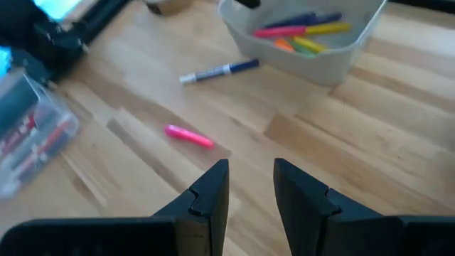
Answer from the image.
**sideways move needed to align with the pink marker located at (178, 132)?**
9.2 centimeters left

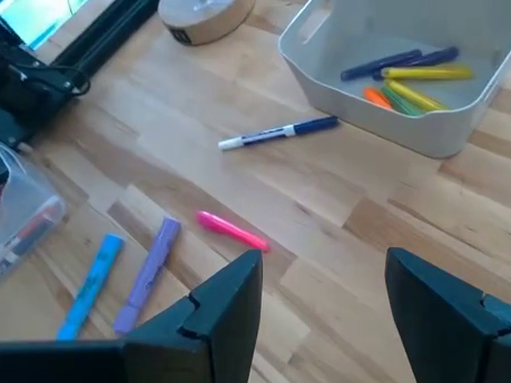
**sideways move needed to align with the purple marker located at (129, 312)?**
17.5 centimeters left

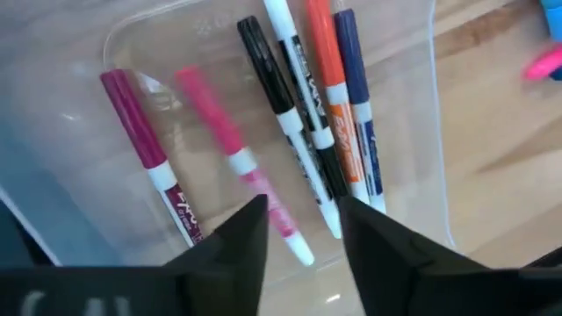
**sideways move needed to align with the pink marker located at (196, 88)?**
5.4 centimeters left

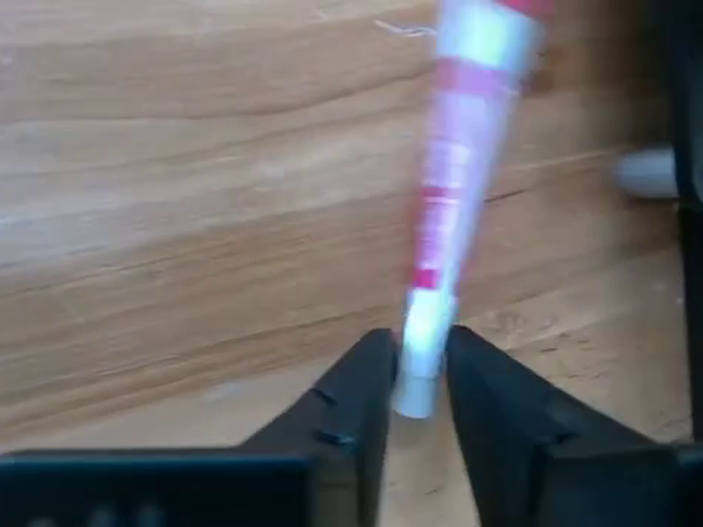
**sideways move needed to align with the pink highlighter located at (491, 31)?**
1.3 centimeters right

